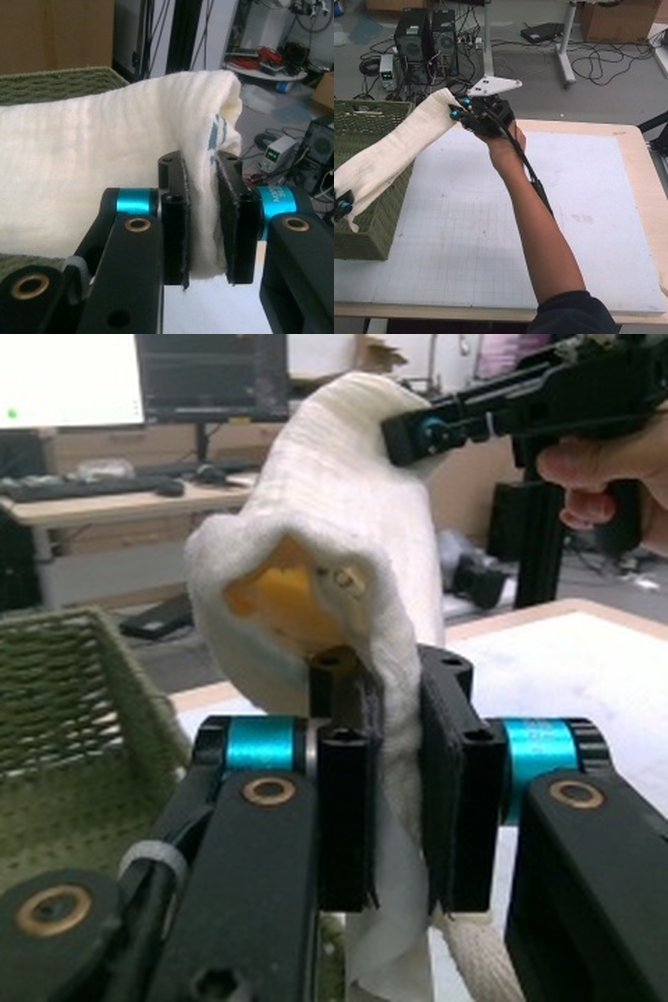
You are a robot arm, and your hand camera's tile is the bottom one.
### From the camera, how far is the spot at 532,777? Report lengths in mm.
81 mm

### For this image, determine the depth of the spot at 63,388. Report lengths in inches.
61.3 in

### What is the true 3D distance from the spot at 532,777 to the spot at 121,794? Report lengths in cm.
37.8 cm

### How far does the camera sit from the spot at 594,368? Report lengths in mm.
263 mm

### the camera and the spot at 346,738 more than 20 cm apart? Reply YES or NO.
NO

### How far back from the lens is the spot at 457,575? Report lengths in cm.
266.5 cm

